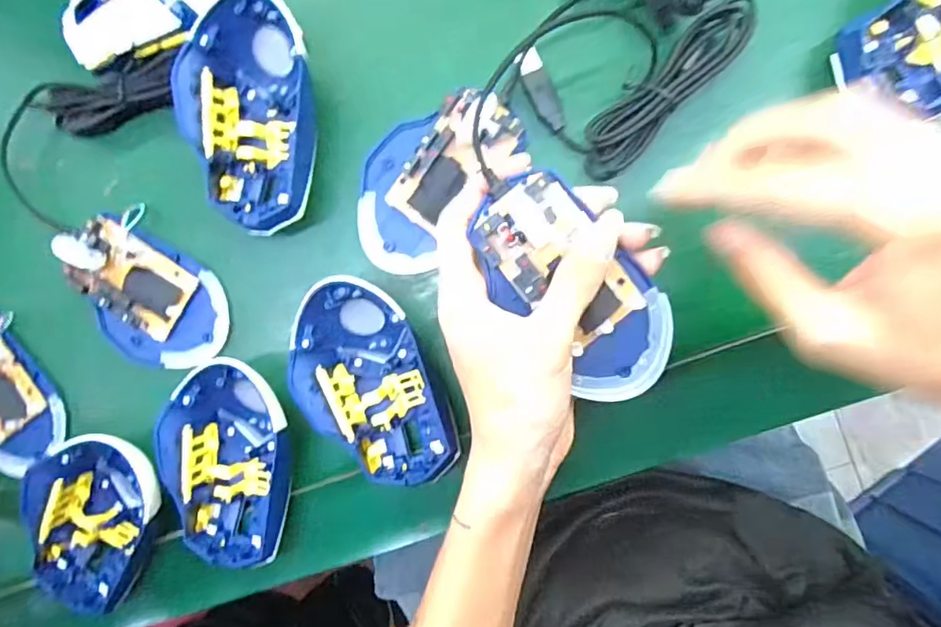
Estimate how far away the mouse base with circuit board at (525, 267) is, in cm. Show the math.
Edges: (488, 195), (655, 385)
Physical size ≈ 11.9 cm
Size in pixels = √((655 − 488)² + (385 − 195)²) = 253 px
Focal length ≈ 550 px
Depth = focal length × physical size / size in pixels = 550 × 11.9 / 253 = 25.9 cm
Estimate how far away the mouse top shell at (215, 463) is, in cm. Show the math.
Edges: (216, 358), (251, 568)
Physical size ≈ 12.5 cm
Size in pixels = √((251 − 216)² + (568 − 358)²) = 213 px
Depth = focal length × physical size / size in pixels = 550 × 12.5 / 213 = 32.3 cm
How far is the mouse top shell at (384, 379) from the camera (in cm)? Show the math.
Edges: (317, 282), (416, 485)
Physical size ≈ 13.0 cm
Size in pixels = √((416 − 317)² + (485 − 282)²) = 226 px
Depth = focal length × physical size / size in pixels = 550 × 13.0 / 226 = 31.6 cm
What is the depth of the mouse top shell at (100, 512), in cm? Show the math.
Edges: (90, 433), (90, 614)
Physical size ≈ 11.0 cm
Size in pixels = 614 − 433 = 181 px
Depth = focal length × physical size / size in pixels = 550 × 11.0 / 181 = 33.4 cm
